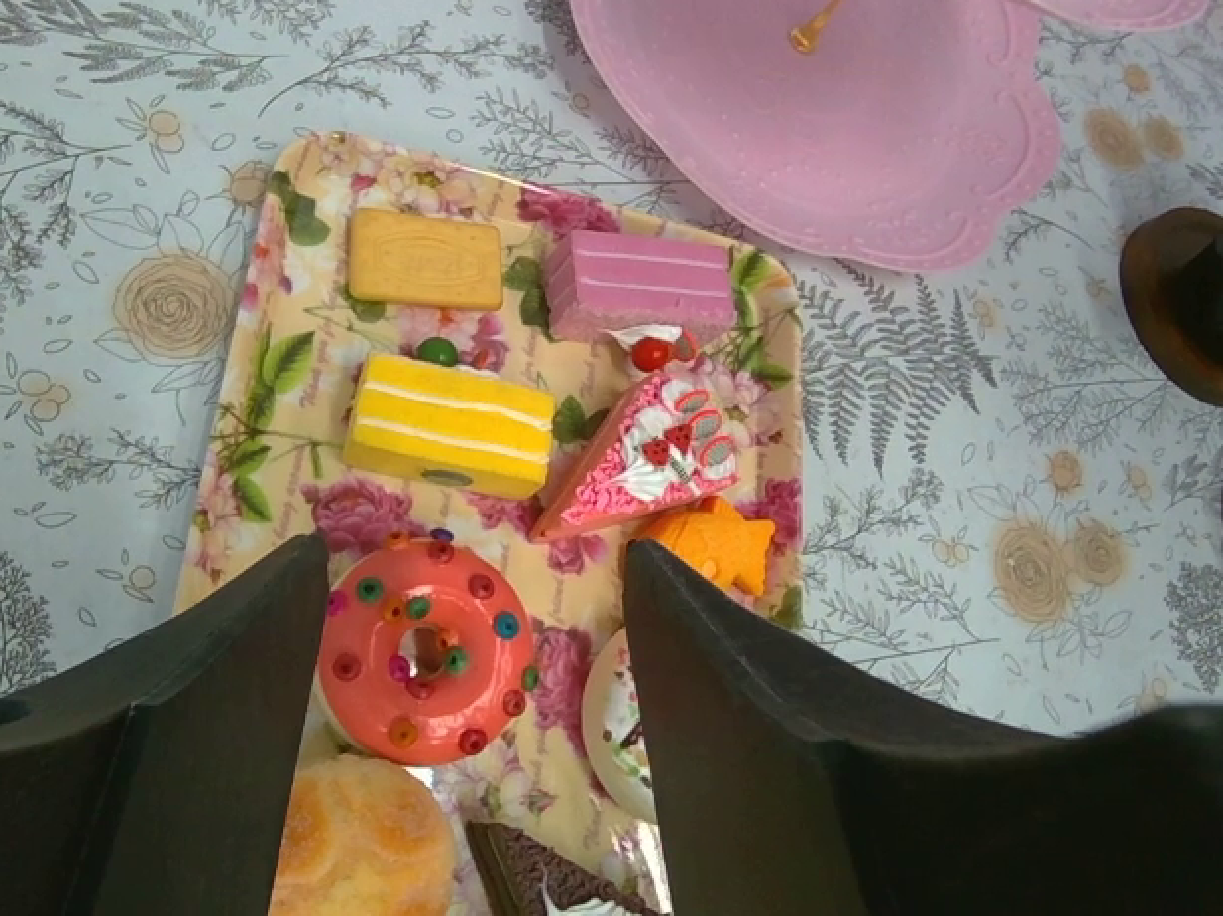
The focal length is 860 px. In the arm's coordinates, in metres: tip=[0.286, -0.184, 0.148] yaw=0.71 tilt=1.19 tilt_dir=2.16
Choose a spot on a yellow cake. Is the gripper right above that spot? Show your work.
Yellow cake: at (446, 429)
Spot straight below the gripper: (375, 616)
Offset right in the image ≈ 0.020 m
Offset up in the image ≈ 0.060 m
Image right, in the arm's axes = (cos(yaw), sin(yaw)) = (cos(0.71), sin(0.71)) = (0.758, 0.652)
Image up, in the arm's axes = (-sin(yaw), cos(yaw)) = (-0.652, 0.758)
Move = offset right × image right + offset up × image up = 0.020 × (0.758, 0.652) + 0.060 × (-0.652, 0.758) = (-0.024, 0.059) m
New position = tip + move = (0.286, -0.184) + (-0.024, 0.059) = (0.262, -0.125) m
Distance to move = √((-0.024)² + 0.059²) = 0.064 m
Lined up (within 0.02 m)? 0.064 ≥ 0.02, so no
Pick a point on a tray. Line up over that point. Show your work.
Tray: at (278, 484)
Spot straight below the gripper: (375, 616)
Offset right in the image ≈ -0.028 m
Offset up in the image ≈ 0.045 m
Image right, in the arm's axes = (cos(yaw), sin(yaw)) = (cos(0.71), sin(0.71)) = (0.758, 0.652)
Image up, in the arm's axes = (-sin(yaw), cos(yaw)) = (-0.652, 0.758)
Move = offset right × image right + offset up × image up = -0.028 × (0.758, 0.652) + 0.045 × (-0.652, 0.758) = (-0.051, 0.016) m
New position = tip + move = (0.286, -0.184) + (-0.051, 0.016) = (0.235, -0.168) m
Distance to move = √((-0.051)² + 0.016²) = 0.053 m
Lined up before moving (within 0.02 m)? 0.053 ≥ 0.02, so no
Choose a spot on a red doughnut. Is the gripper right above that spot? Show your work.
Red doughnut: at (425, 667)
Spot straight below the gripper: (375, 616)
Offset right in the image ≈ 0.016 m
Offset up in the image ≈ -0.014 m
Image right, in the arm's axes = (cos(yaw), sin(yaw)) = (cos(0.71), sin(0.71)) = (0.758, 0.652)
Image up, in the arm's axes = (-sin(yaw), cos(yaw)) = (-0.652, 0.758)
Move = offset right × image right + offset up × image up = 0.016 × (0.758, 0.652) + (-0.014) × (-0.652, 0.758) = (0.021, 0.000) m
New position = tip + move = (0.286, -0.184) + (0.021, 0.000) = (0.307, -0.184) m
Distance to move = √(0.021² + 0.000²) = 0.021 m
Lined up (within 0.02 m)? 0.021 ≥ 0.02, so no
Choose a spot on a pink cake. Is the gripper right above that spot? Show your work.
Pink cake: at (657, 460)
Spot straight below the gripper: (375, 616)
Offset right in the image ≈ 0.089 m
Offset up in the image ≈ 0.053 m
Image right, in the arm's axes = (cos(yaw), sin(yaw)) = (cos(0.71), sin(0.71)) = (0.758, 0.652)
Image up, in the arm's axes = (-sin(yaw), cos(yaw)) = (-0.652, 0.758)
Move = offset right × image right + offset up × image up = 0.089 × (0.758, 0.652) + 0.053 × (-0.652, 0.758) = (0.033, 0.098) m
New position = tip + move = (0.286, -0.184) + (0.033, 0.098) = (0.319, -0.086) m
Distance to move = √(0.033² + 0.098²) = 0.103 m
Lined up (within 0.02 m)? 0.103 ≥ 0.02, so no
